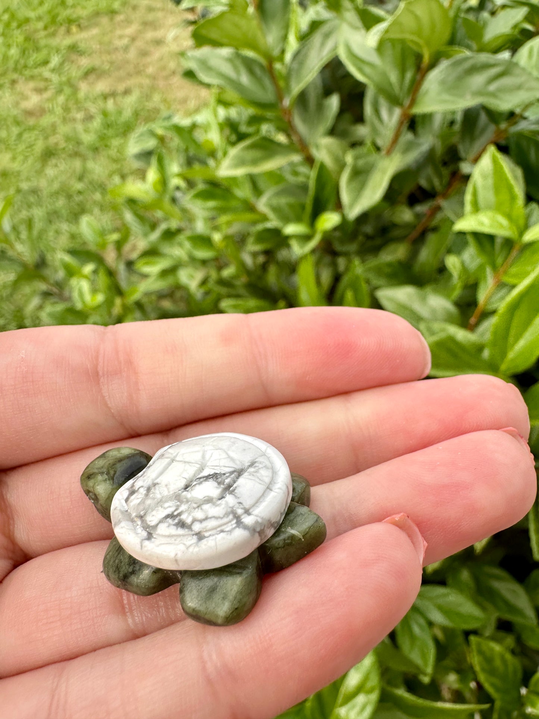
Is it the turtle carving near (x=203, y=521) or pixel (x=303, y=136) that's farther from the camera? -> pixel (x=303, y=136)
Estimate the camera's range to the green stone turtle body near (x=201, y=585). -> 11 cm
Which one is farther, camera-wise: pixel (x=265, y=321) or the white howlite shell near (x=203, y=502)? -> pixel (x=265, y=321)
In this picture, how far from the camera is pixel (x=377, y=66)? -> 14 cm
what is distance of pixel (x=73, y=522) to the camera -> 14 cm
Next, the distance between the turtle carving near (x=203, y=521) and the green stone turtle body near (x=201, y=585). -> 1 cm
